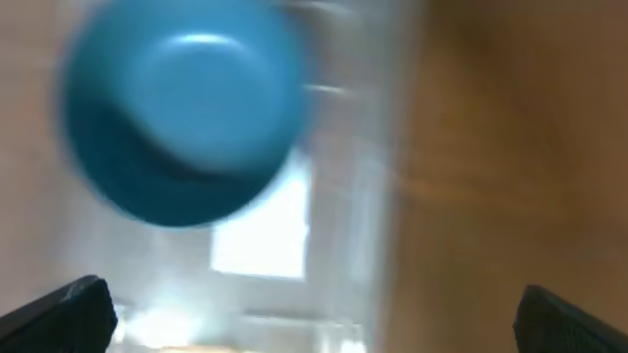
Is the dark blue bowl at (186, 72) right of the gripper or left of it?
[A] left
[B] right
A
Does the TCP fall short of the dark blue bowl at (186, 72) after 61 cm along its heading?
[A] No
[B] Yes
A
